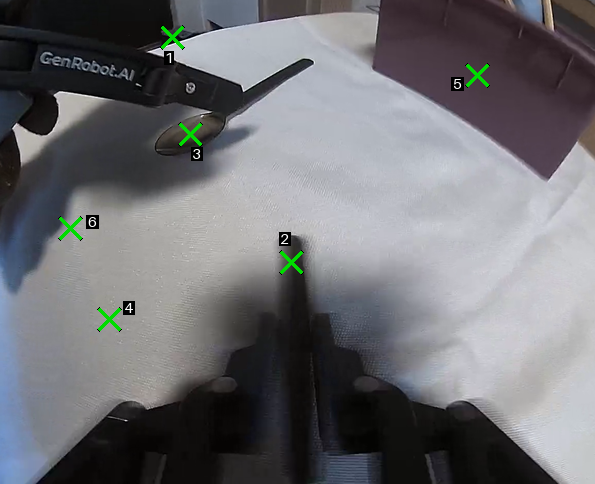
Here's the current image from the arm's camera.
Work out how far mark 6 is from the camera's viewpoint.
Around 5.8 inches.
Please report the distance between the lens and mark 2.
Around 5.6 inches.
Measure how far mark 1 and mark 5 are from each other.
Around 59.5 inches.
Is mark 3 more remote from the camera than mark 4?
Yes.
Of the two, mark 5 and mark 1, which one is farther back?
Mark 1.
